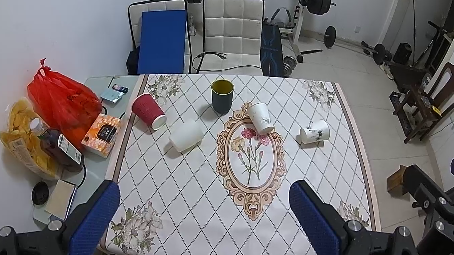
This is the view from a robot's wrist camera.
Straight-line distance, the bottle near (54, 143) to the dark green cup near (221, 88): 56.9 cm.
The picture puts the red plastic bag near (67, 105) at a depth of 60.4 cm.
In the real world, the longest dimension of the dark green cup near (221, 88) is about 12.0 cm.
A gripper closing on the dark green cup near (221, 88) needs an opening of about 6.7 cm.
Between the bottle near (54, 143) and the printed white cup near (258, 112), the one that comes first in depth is the bottle.
